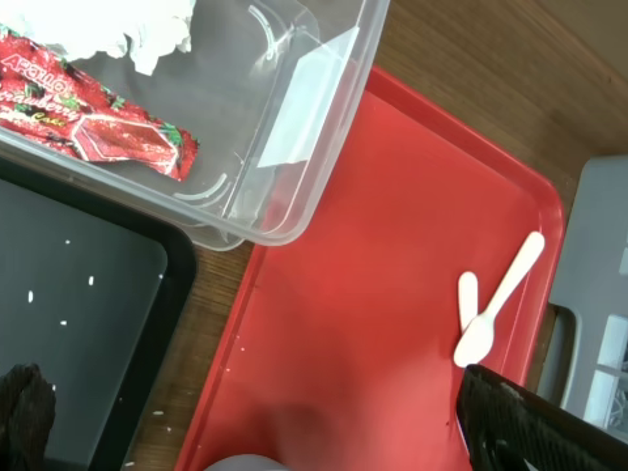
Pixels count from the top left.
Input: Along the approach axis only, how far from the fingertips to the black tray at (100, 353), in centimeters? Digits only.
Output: 13.4
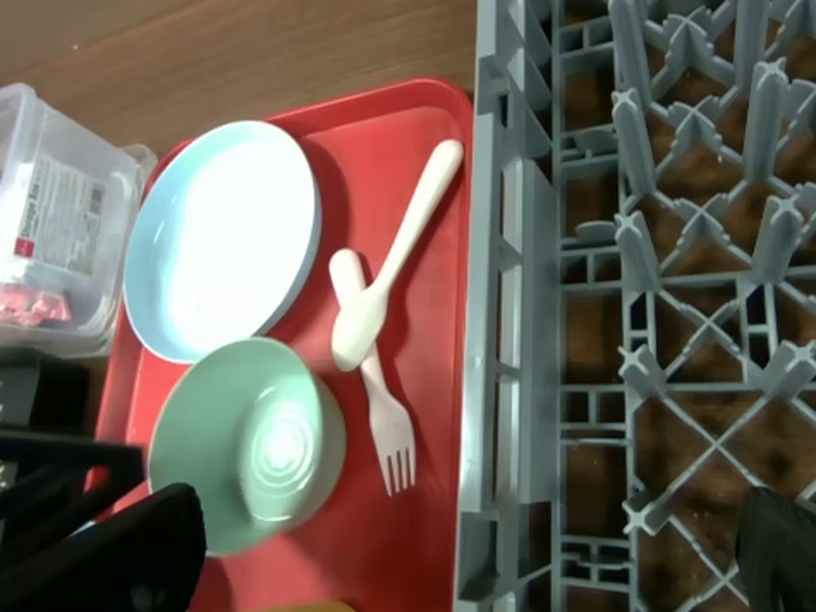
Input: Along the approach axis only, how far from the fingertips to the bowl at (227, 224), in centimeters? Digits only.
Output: 33.9
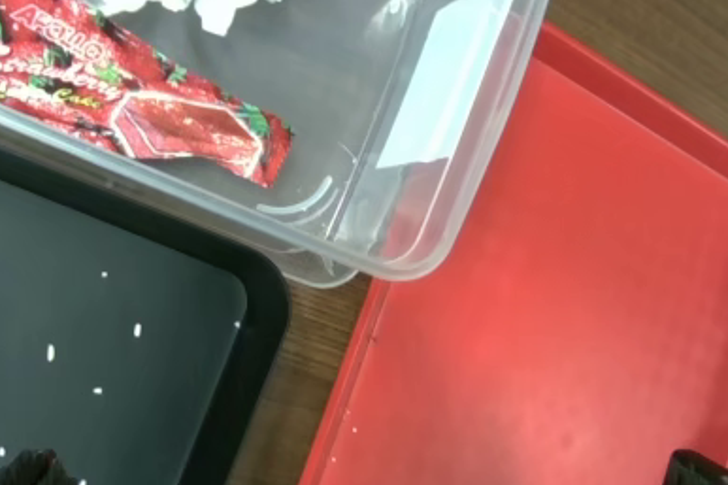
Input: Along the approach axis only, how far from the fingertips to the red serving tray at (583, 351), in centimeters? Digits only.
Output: 22.4
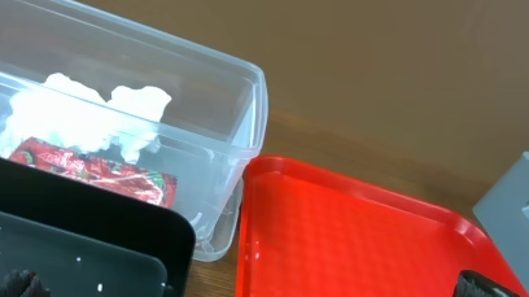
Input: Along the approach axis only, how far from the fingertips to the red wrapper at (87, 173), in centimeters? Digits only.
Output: 20.2
